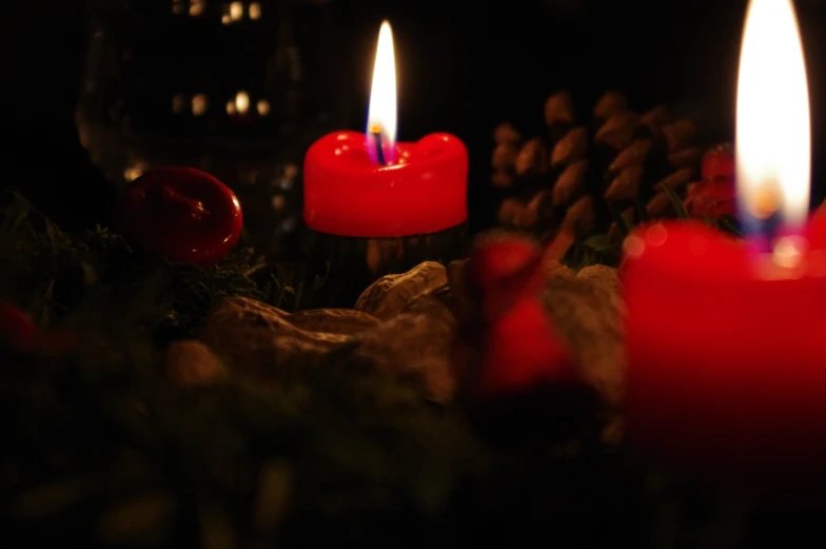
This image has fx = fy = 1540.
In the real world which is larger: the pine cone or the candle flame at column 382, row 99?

The pine cone.

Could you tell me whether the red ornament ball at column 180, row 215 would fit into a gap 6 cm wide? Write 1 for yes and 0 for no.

1

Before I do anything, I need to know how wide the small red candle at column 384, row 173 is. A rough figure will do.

Approximately 5 cm.

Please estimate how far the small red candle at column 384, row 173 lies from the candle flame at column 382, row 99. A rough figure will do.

Approximately 4 cm.

